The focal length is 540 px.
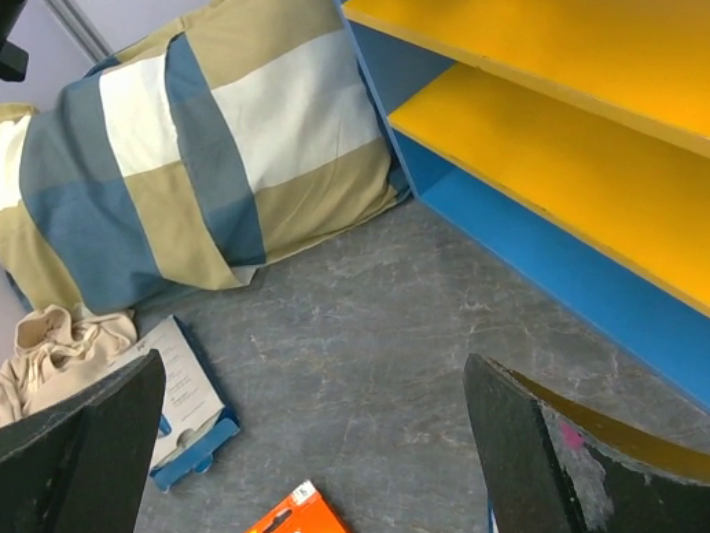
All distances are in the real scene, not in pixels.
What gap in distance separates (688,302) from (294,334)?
0.415 m

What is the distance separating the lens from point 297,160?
2.116ft

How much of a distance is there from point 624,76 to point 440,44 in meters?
0.144

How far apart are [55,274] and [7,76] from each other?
1.661 ft

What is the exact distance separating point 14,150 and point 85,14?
31.2cm

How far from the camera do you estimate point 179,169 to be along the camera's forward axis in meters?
0.653

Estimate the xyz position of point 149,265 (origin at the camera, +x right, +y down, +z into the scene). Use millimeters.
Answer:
(-273, -1, 697)

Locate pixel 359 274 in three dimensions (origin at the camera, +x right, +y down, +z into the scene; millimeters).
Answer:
(4, 10, 676)

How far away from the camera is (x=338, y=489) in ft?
1.689

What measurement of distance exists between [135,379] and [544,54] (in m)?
0.334

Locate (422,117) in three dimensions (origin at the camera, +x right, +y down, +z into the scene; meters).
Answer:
(0.071, -0.159, 0.587)

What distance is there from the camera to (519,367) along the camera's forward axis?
0.527 meters

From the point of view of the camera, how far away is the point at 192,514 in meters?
0.553

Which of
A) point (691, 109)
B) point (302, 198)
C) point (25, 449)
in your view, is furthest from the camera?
point (302, 198)

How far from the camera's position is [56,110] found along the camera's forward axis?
68.6cm

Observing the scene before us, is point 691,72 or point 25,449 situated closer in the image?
point 25,449

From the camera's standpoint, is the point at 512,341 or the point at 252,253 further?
the point at 252,253

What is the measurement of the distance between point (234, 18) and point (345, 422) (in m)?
0.489

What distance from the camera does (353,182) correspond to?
0.680 m

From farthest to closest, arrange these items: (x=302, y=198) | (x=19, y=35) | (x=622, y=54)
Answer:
(x=19, y=35) > (x=302, y=198) > (x=622, y=54)

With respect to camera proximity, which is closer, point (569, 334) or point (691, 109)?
point (691, 109)

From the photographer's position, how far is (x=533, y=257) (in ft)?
1.928

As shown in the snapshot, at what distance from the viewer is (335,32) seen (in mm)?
654
